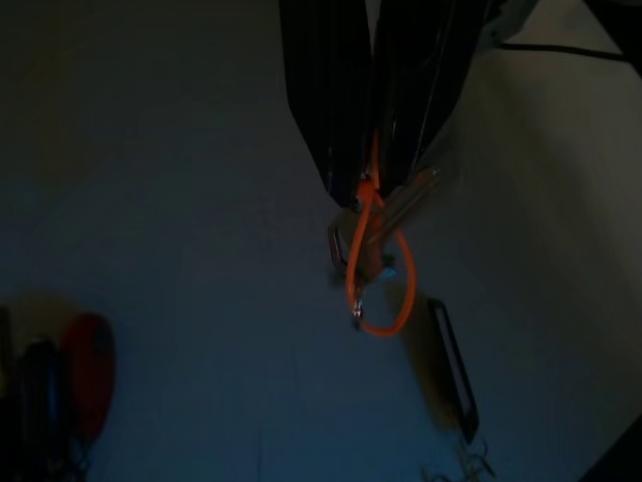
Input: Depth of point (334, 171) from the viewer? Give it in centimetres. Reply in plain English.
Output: Along the camera's viewing axis, point (334, 171) is 9.1 centimetres out.
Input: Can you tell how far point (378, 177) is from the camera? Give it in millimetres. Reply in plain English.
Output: Along the camera's viewing axis, point (378, 177) is 93 millimetres out.
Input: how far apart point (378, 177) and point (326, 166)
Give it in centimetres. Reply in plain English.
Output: Point (378, 177) and point (326, 166) sit about 1.2 centimetres from each other.
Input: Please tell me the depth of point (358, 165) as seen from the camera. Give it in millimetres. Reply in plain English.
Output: In camera coordinates, point (358, 165) has a depth of 89 millimetres.
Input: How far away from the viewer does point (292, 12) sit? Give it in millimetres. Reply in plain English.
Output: Point (292, 12) has a depth from the camera of 71 millimetres.
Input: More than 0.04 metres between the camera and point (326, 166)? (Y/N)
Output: Y
